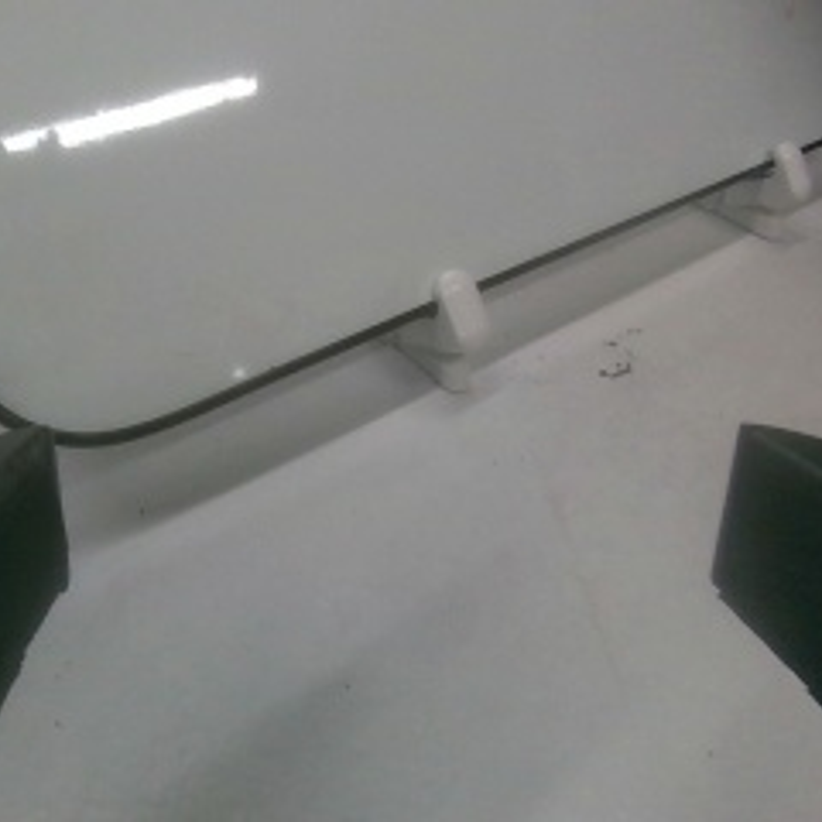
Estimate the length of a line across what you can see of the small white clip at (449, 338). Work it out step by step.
Physical span ≈ 2.6 cm
Edge pixels: (429, 368), (479, 294)
Apparent span = sqrt((479 - 429)^2 + (368 - 294)^2) = 89 px
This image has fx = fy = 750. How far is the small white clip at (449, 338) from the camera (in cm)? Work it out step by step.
Distance = focal length * physical span / apparent span = 750 * 2.6 / 89 = 21.9 cm
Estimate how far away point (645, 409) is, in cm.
22.1
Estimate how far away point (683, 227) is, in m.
0.293
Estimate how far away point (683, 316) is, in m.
0.254
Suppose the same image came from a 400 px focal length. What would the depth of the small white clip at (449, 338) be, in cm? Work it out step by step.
Distance = focal length * physical span / apparent span = 400 * 2.6 / 89 = 11.7 cm
